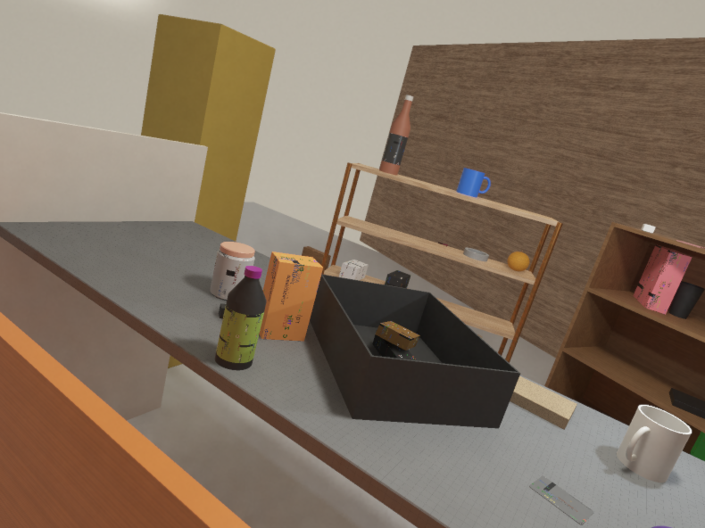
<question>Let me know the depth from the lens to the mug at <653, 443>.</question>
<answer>85.3 centimetres</answer>
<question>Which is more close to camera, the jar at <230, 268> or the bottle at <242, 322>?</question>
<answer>the bottle</answer>
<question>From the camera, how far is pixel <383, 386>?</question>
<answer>79.4 centimetres</answer>
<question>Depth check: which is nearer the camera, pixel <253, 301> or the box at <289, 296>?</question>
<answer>pixel <253, 301></answer>
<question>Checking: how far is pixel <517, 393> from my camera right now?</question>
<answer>101.0 centimetres</answer>
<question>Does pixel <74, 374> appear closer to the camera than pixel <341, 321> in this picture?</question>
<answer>no</answer>
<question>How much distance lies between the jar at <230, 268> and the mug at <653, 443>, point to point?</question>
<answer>92.4 centimetres</answer>
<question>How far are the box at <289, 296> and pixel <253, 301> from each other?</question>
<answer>16.8 centimetres</answer>
